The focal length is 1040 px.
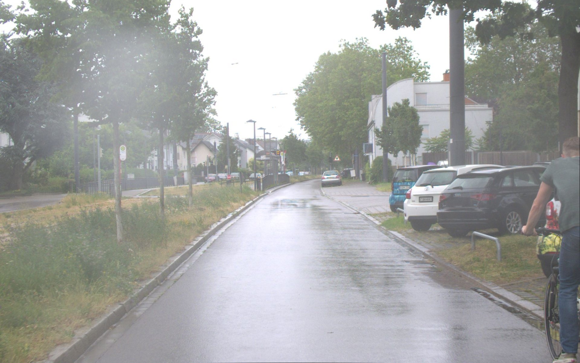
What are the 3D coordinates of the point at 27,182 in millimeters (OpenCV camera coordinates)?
(-20016, 387, 79485)

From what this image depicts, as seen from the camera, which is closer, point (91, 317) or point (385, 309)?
point (91, 317)

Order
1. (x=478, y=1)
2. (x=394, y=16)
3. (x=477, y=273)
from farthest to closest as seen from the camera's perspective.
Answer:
(x=394, y=16) → (x=478, y=1) → (x=477, y=273)

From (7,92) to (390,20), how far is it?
198 feet

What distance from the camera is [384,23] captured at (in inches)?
833

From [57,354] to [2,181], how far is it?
73641 millimetres

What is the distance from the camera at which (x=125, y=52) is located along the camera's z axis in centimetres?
1655

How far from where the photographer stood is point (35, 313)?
9.12m

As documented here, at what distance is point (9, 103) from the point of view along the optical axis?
78810 mm

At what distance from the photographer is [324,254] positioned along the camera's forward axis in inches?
748

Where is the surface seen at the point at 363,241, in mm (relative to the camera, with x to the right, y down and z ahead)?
(1614, 1355, 22199)

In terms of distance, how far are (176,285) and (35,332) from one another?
17.1ft

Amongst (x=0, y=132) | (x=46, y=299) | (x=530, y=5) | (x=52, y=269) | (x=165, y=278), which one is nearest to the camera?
(x=46, y=299)

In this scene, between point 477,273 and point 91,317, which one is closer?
point 91,317

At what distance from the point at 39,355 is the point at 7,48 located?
71.5 meters

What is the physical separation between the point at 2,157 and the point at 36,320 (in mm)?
73078

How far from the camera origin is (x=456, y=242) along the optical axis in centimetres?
2103

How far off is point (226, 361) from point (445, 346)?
198 cm

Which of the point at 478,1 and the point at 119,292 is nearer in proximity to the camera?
the point at 119,292

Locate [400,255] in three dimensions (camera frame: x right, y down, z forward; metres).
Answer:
(2.03, 1.39, 18.73)

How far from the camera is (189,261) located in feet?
55.4

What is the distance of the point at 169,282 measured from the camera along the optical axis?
13991 mm

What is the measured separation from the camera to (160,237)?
18044 mm
